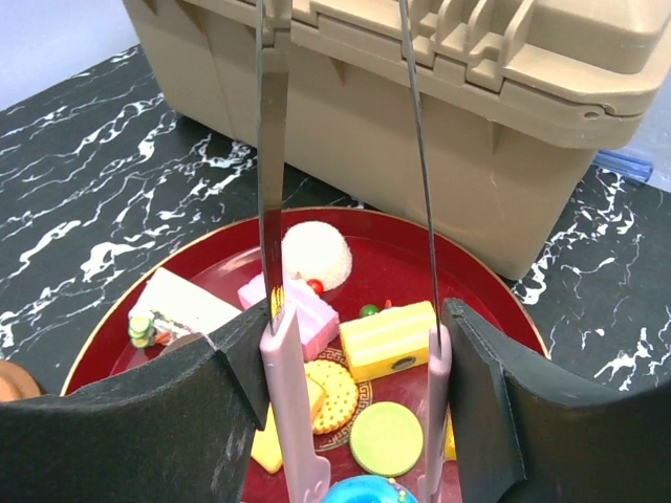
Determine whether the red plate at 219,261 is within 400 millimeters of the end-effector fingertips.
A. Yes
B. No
A
